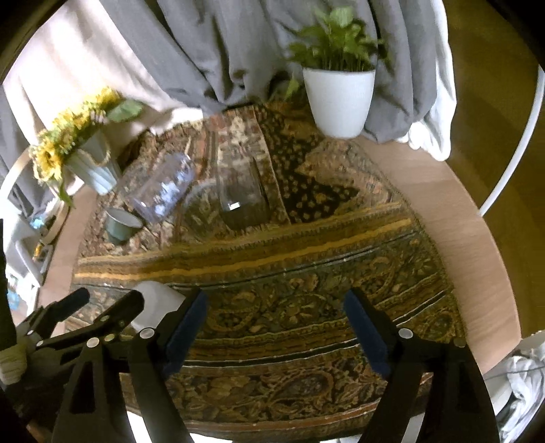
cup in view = YES
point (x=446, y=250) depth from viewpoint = 22cm
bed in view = NO
